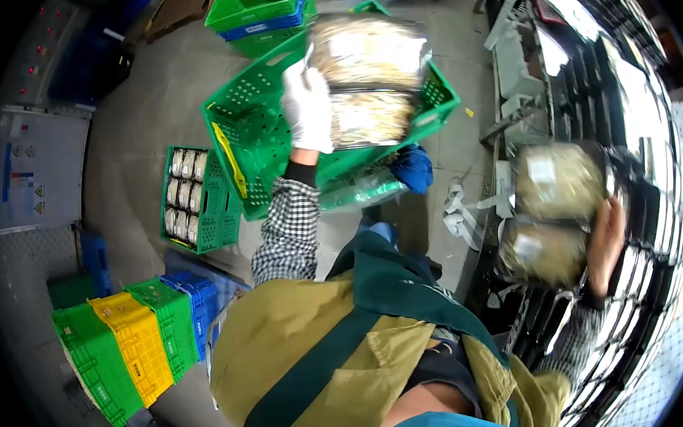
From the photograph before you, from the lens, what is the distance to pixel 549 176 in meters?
0.253

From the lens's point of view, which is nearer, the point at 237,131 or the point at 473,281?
the point at 237,131

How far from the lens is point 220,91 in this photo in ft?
1.884

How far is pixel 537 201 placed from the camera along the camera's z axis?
272 millimetres

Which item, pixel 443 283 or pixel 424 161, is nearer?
pixel 424 161

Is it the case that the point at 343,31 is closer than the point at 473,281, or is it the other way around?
the point at 343,31

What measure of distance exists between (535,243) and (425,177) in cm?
56.3

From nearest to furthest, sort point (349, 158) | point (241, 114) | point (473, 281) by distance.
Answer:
point (349, 158) → point (241, 114) → point (473, 281)

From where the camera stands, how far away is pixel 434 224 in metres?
1.359

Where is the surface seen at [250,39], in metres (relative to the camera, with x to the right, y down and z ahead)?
(-0.614, -1.164, 1.224)

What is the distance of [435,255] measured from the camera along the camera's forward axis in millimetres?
1373

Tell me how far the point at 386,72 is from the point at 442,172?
115.4 cm

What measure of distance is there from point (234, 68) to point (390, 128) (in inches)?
73.39

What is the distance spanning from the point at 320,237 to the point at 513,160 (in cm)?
129.2

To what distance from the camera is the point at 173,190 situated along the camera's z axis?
1225 mm

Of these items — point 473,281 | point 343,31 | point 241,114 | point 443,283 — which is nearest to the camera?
point 343,31

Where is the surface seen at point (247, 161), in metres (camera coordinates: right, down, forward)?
(-0.309, -0.172, 0.746)

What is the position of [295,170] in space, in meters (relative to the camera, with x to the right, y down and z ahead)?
(-0.067, -0.063, 0.350)

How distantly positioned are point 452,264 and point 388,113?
123.9 cm

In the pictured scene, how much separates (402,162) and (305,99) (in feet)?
1.953

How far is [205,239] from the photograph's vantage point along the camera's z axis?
4.057 ft

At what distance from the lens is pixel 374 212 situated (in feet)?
4.592

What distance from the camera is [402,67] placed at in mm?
313
